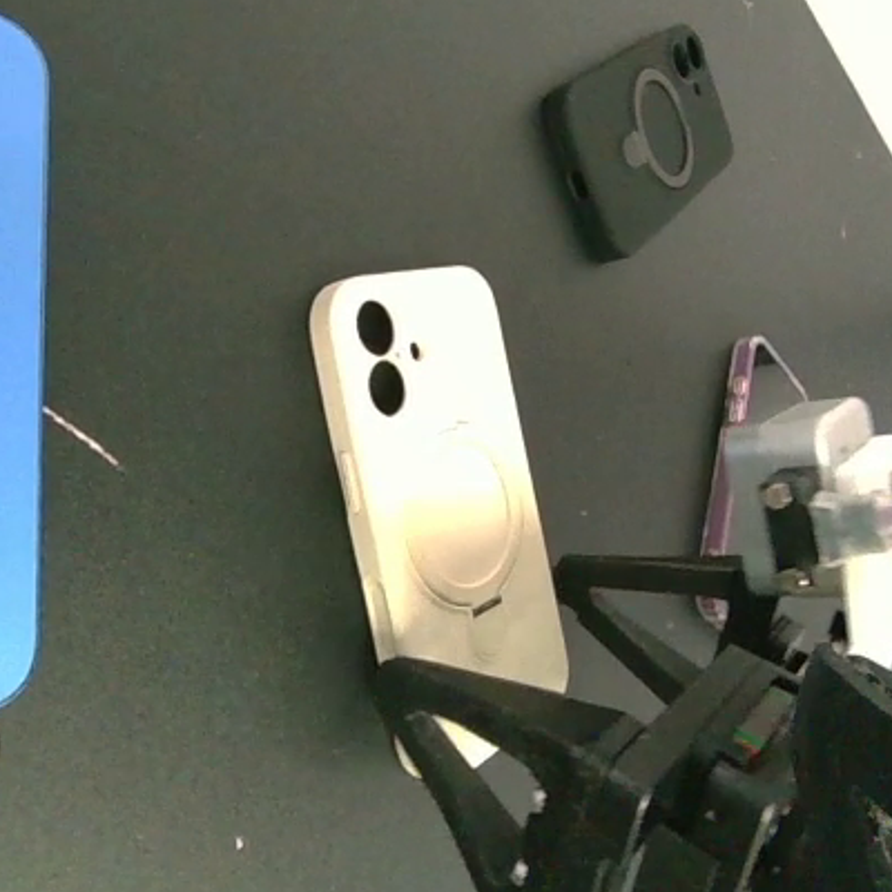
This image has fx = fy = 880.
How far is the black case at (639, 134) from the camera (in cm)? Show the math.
Actual size ≈ 7.3 cm
Edge pixels: (613, 59), (670, 219)
Size in the image = √((670 - 613)² + (219 - 59)²) = 170 px
Distance from the camera = focal length · actual size / size in the image = 880 · 7.3 / 170 = 37.8 cm
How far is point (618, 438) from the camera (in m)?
0.36
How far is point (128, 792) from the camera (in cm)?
19.6
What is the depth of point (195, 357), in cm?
22.1
